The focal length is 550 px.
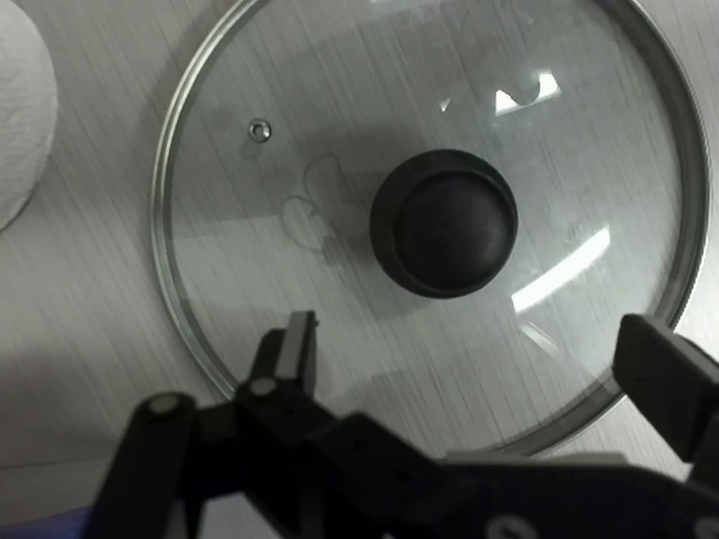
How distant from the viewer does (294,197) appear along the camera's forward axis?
253 mm

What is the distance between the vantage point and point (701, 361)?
0.130 meters

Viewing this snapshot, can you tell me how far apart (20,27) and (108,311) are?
0.126 m

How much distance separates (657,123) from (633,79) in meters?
0.023

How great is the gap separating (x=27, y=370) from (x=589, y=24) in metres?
0.305

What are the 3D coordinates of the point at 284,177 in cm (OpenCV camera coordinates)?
(-3.4, -4.2, 25.1)

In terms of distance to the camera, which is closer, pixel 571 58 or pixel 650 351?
pixel 650 351

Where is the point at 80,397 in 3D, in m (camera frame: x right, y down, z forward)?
(-0.136, 0.062, 0.267)

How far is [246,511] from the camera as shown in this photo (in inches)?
10.88

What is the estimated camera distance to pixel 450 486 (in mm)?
82

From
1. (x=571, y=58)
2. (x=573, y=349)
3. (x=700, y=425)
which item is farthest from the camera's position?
(x=573, y=349)

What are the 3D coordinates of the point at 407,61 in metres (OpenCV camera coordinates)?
(0.021, -0.092, 0.244)

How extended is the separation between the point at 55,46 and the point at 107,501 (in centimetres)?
22.7

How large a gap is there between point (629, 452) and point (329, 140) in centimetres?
21.2

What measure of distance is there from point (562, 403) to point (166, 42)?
249 mm

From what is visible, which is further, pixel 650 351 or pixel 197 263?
pixel 197 263

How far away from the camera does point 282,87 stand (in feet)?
0.805

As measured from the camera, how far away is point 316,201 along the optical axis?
25.3 centimetres

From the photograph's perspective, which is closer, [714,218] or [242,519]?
[714,218]

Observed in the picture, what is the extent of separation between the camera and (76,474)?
0.248 meters

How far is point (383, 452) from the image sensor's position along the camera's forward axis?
0.090 m

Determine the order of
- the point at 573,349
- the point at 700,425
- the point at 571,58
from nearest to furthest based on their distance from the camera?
the point at 700,425
the point at 571,58
the point at 573,349

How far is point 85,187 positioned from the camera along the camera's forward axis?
0.826 feet
